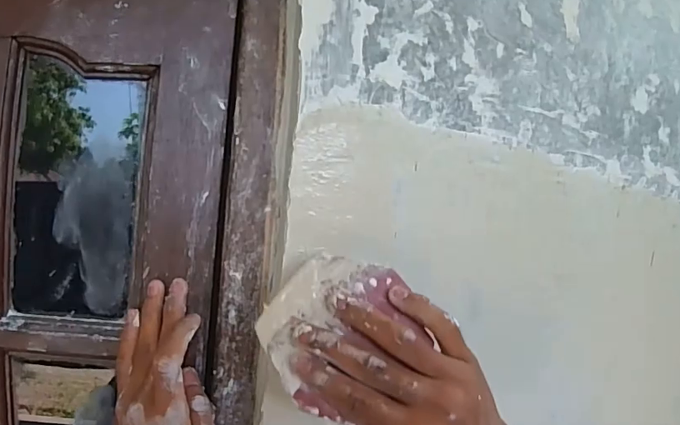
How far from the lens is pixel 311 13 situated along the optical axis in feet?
1.172

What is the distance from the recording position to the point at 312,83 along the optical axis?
1.176ft

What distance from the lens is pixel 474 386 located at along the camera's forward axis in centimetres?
29.5

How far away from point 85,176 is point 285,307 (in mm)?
190

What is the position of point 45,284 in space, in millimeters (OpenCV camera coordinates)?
(-229, 51, 351)

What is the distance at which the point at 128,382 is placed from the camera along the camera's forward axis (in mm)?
333

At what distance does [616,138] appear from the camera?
1.455 ft

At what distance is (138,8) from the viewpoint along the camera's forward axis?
0.358 metres

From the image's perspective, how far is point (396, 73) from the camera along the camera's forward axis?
1.229 feet

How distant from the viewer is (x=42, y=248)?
35.2cm

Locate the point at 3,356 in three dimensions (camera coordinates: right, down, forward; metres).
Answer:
(-0.267, 0.107, 0.332)

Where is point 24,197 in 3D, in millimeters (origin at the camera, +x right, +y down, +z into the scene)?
(-243, -21, 348)

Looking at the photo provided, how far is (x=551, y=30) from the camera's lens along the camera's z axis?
41.9 cm
